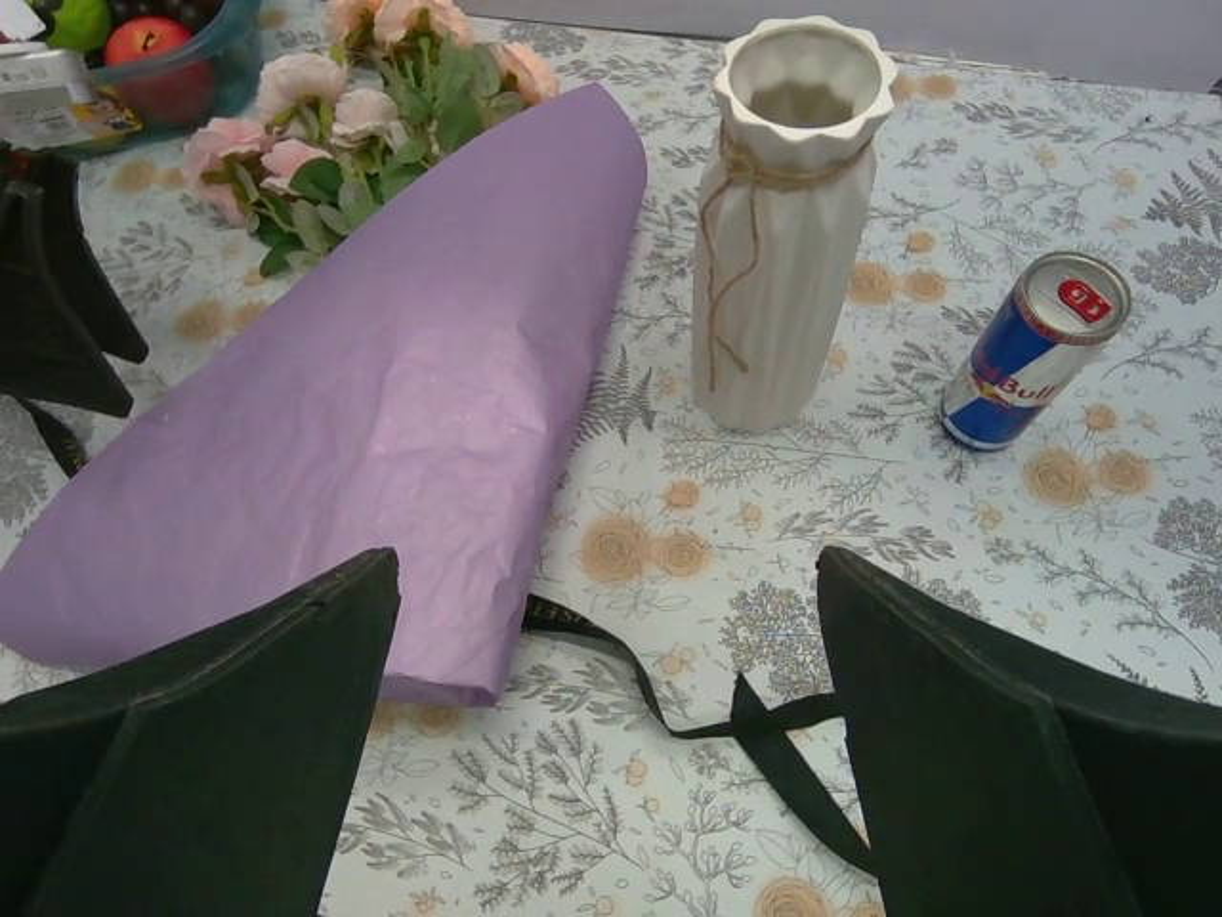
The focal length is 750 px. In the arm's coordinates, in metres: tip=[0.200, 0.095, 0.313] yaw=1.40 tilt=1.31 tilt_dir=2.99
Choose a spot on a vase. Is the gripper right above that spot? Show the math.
Vase: at (804, 85)
Spot straight below the gripper: (655, 725)
Error right in the picture ≈ 0.078 m
Error up in the picture ≈ 0.238 m
Picture right, in the arm's axes = (cos(yaw), sin(yaw)) = (cos(1.40), sin(1.40)) = (0.170, 0.985)
Picture up, in the arm's axes = (-sin(yaw), cos(yaw)) = (-0.985, 0.170)
Move = error right * picture right + error up * picture up = 0.078 * (0.170, 0.985) + 0.238 * (-0.985, 0.170) = (-0.221, 0.117) m
Target = tip + move = (0.200, 0.095) + (-0.221, 0.117) = (-0.021, 0.212) m
Length of the move = sqrt((-0.221)^2 + 0.117^2) = 0.250 m
Lined up (within 0.02 m)? 0.250 >= 0.02, so no
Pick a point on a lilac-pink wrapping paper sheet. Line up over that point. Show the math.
Lilac-pink wrapping paper sheet: at (396, 405)
Spot straight below the gripper: (655, 725)
Error right in the picture ≈ -0.136 m
Error up in the picture ≈ 0.160 m
Picture right, in the arm's axes = (cos(yaw), sin(yaw)) = (cos(1.40), sin(1.40)) = (0.170, 0.985)
Picture up, in the arm's axes = (-sin(yaw), cos(yaw)) = (-0.985, 0.170)
Move = error right * picture right + error up * picture up = -0.136 * (0.170, 0.985) + 0.160 * (-0.985, 0.170) = (-0.181, -0.107) m
Target = tip + move = (0.200, 0.095) + (-0.181, -0.107) = (0.019, -0.012) m
Length of the move = sqrt((-0.181)^2 + (-0.107)^2) = 0.210 m
Lined up already (within 0.02 m)? 0.210 >= 0.02, so no
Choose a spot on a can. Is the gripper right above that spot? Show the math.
Can: at (1066, 306)
Spot straight below the gripper: (655, 725)
Error right in the picture ≈ 0.209 m
Error up in the picture ≈ 0.177 m
Picture right, in the arm's axes = (cos(yaw), sin(yaw)) = (cos(1.40), sin(1.40)) = (0.170, 0.985)
Picture up, in the arm's axes = (-sin(yaw), cos(yaw)) = (-0.985, 0.170)
Move = error right * picture right + error up * picture up = 0.209 * (0.170, 0.985) + 0.177 * (-0.985, 0.170) = (-0.139, 0.236) m
Target = tip + move = (0.200, 0.095) + (-0.139, 0.236) = (0.061, 0.331) m
Length of the move = sqrt((-0.139)^2 + 0.236^2) = 0.274 m
Lined up (within 0.02 m)? 0.274 >= 0.02, so no
